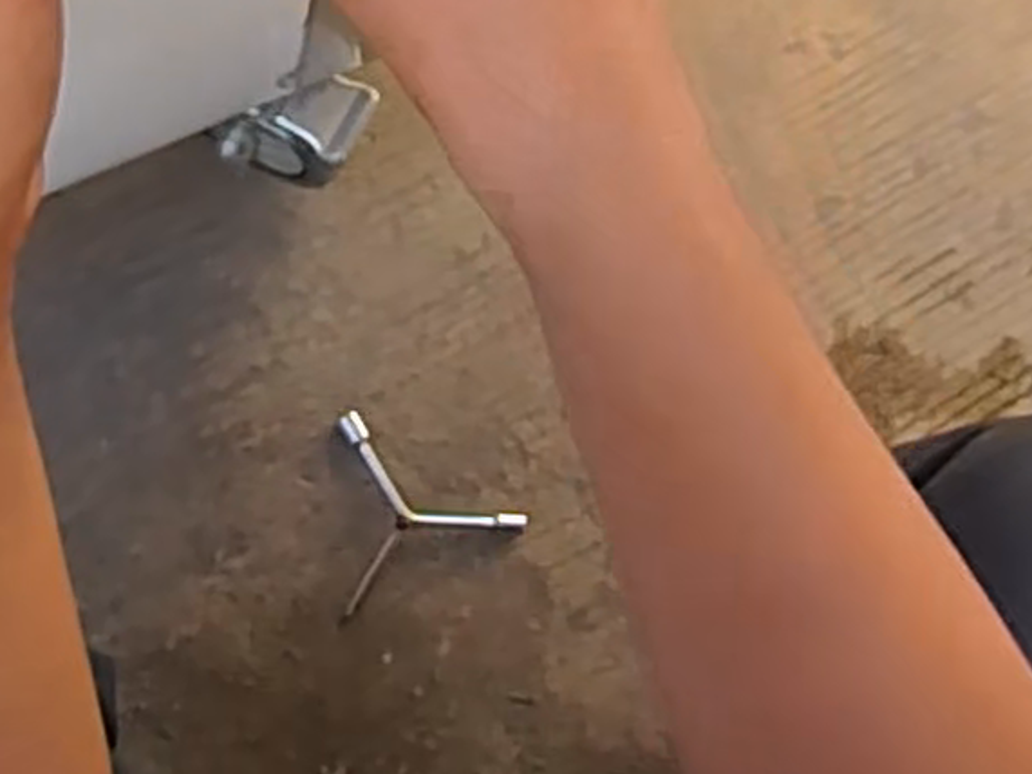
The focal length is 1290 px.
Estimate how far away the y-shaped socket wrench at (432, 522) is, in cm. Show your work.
Opposite edges: (349, 410), (349, 621)
Physical size parallel to the image plane ≈ 13.1 cm
Size in pixels = 621 - 410 = 211 px
Distance from the camera = focal length * physical size / size in pixels = 1290 * 13.1 / 211 = 80.1 cm
